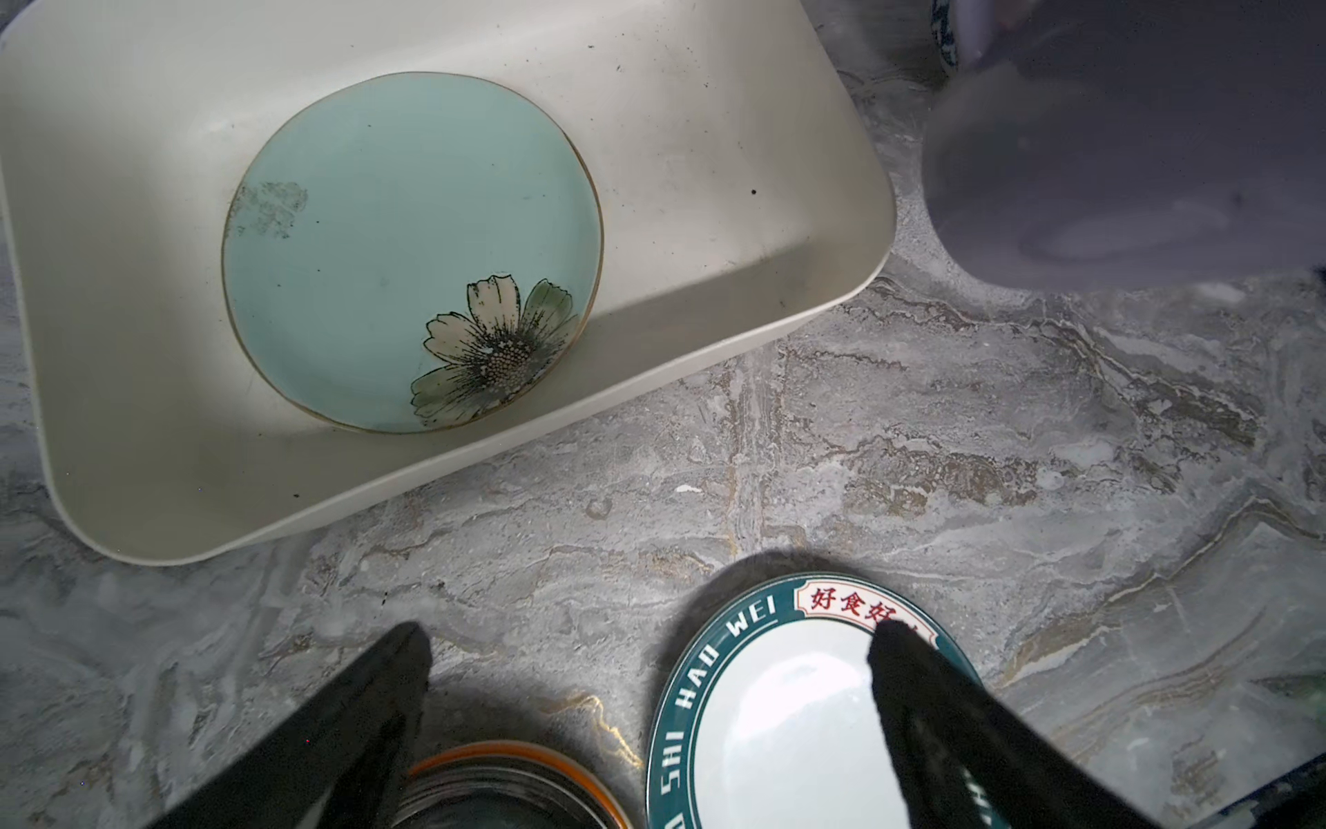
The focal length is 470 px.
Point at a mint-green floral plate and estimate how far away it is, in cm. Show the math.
Position in the image: (409, 244)
Edge pixels: (231, 320), (592, 187)
Size in pixels = √((592 − 231)² + (320 − 187)²) = 385 px
True size ≈ 21.2 cm
Distance = focal length × true size ÷ size in pixels = 470 × 21.2 ÷ 385 = 25.9 cm
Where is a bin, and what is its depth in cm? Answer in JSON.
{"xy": [717, 108], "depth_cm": 30.5}
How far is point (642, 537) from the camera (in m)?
0.254
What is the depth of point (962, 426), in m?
0.278
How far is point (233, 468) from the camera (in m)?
0.245
